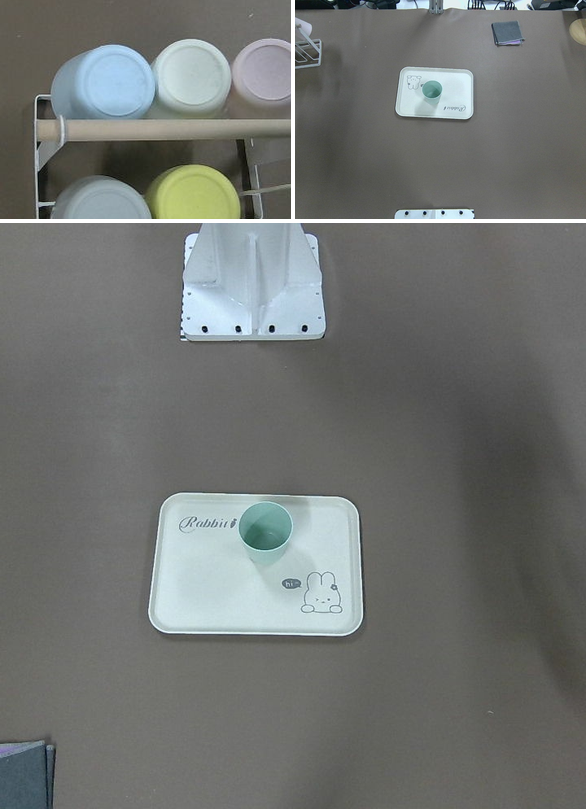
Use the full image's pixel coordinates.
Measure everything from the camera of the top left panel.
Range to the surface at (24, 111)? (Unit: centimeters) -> 44.9 centimeters
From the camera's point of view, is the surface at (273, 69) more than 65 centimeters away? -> no
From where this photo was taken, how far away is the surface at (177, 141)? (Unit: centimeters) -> 48.6 centimeters
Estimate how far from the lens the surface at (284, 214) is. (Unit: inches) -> 19.9 inches
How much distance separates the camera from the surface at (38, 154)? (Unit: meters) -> 0.430 meters
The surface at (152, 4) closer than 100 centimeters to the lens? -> yes
